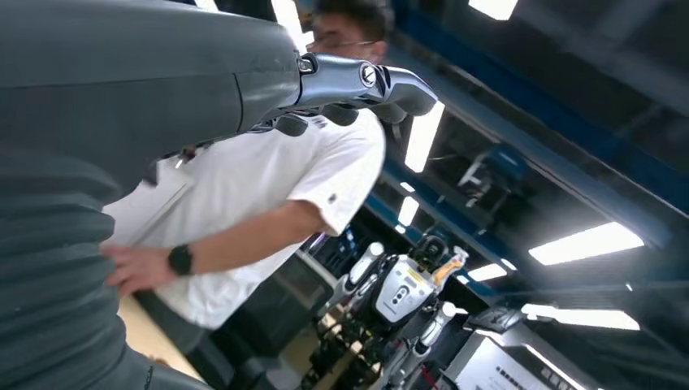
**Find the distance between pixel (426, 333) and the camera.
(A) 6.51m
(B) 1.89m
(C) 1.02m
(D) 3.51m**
(B) 1.89m

